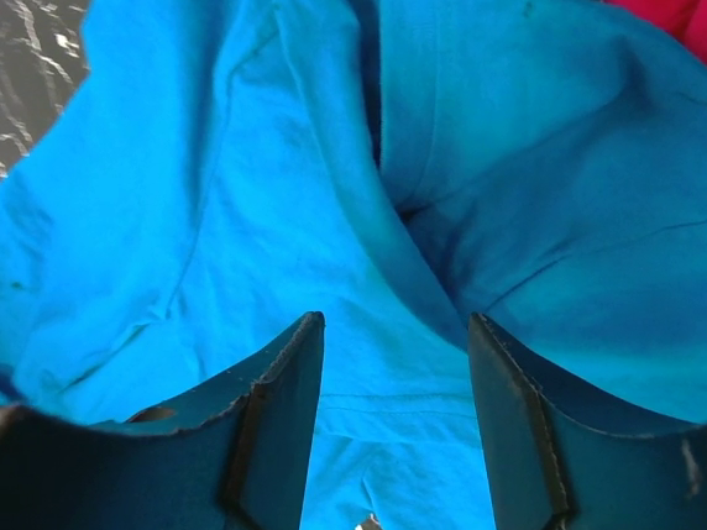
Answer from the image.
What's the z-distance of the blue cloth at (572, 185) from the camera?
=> 15.0 centimetres
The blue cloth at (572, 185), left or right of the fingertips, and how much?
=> 5.5 centimetres right
